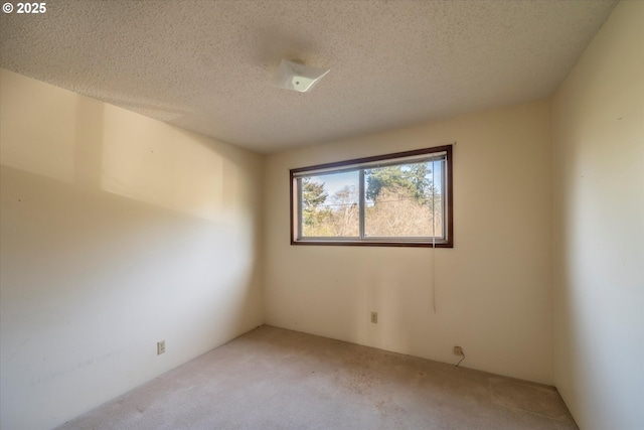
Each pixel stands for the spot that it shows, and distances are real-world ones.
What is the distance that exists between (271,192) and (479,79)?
2.63 m

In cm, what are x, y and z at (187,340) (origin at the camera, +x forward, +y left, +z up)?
(259, 136, -127)

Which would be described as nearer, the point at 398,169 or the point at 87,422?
the point at 87,422

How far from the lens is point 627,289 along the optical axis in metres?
1.18

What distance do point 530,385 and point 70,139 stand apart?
13.2 feet

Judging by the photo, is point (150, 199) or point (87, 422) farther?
point (150, 199)

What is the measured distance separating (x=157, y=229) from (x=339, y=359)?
85.4 inches

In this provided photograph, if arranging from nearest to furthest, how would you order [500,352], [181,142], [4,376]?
[4,376] → [500,352] → [181,142]

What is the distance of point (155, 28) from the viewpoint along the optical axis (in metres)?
1.33

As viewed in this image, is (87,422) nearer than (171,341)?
Yes

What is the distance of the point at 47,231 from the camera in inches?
69.0

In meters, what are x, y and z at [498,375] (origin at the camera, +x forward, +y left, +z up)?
(2.22, -1.53, -1.39)

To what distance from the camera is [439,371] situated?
2.32 m

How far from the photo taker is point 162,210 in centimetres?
245

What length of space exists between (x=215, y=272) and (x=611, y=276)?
3.17 m

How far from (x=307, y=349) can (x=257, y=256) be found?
54.0 inches

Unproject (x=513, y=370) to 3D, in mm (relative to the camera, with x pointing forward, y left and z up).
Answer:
(2184, -1633, -1321)

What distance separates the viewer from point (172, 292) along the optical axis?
8.18 feet

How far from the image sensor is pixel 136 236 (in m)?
2.24

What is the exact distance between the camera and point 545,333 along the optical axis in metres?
2.08

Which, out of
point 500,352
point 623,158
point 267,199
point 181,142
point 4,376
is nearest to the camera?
point 623,158

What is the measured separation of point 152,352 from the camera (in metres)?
2.29

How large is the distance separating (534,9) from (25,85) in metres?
3.01
